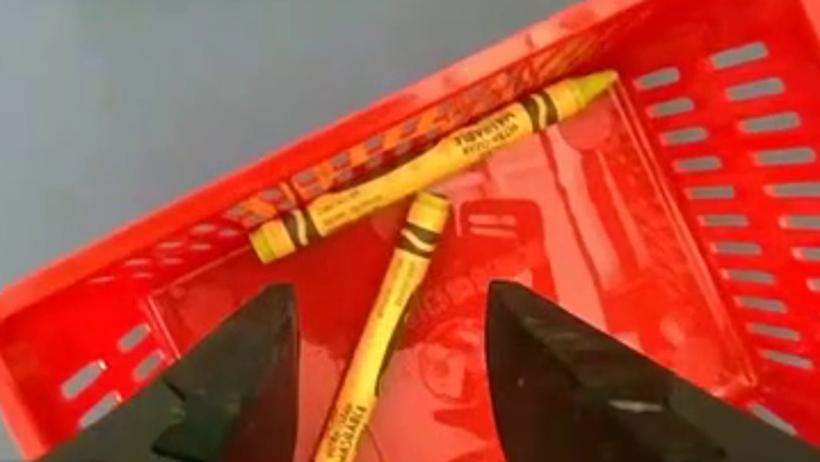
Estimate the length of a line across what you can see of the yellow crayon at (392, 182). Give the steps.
Physical span ≈ 9.2 cm
Endpoints: (254, 250), (613, 74)
Span in the image = √((613 − 254)² + (250 − 74)²) = 400 px
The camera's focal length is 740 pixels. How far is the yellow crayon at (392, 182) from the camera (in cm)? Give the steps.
Depth = focal length × physical span / span in the image = 740 × 9.2 / 400 = 17.0 cm
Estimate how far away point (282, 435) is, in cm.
8.6
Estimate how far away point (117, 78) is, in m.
0.176
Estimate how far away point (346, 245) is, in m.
0.176
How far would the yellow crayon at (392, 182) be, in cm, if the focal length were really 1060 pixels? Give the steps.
Depth = focal length × physical span / span in the image = 1060 × 9.2 / 400 = 24.4 cm
